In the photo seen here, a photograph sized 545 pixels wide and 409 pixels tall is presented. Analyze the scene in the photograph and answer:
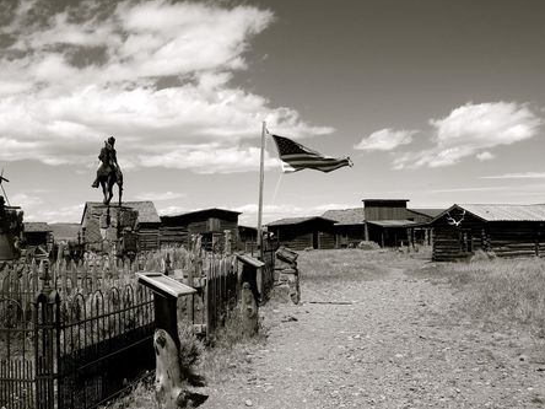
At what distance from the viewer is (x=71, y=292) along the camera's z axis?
36.8ft

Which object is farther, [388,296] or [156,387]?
[388,296]

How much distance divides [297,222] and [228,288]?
40.3 metres

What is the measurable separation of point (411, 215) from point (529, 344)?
55.1 meters

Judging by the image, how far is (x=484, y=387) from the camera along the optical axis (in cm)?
684

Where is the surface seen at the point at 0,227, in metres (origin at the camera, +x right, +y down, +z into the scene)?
(-6.68, 0.58, 12.17)

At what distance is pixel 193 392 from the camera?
677 cm

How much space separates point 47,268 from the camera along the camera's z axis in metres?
10.1

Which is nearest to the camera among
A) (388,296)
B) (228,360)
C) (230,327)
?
(228,360)

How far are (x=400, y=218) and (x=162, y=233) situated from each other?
27717 mm

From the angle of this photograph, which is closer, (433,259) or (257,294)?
(257,294)

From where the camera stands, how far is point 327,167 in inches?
631

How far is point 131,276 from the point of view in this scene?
11.4 m

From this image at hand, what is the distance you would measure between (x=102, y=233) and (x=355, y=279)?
36.7 ft

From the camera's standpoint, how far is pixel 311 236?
53.0 m

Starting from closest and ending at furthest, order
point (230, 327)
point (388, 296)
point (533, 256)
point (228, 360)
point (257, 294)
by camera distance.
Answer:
point (228, 360) → point (230, 327) → point (257, 294) → point (388, 296) → point (533, 256)

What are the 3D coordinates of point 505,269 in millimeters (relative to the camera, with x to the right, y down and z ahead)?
(10268, 2878, 21975)

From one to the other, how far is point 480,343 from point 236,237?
3385 centimetres

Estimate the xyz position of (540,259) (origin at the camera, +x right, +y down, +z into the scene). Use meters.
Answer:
(15.18, 3.14, 28.19)

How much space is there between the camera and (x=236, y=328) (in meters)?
9.75

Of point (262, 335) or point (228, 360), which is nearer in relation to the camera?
point (228, 360)

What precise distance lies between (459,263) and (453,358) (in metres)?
21.3

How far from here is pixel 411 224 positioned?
4917 cm
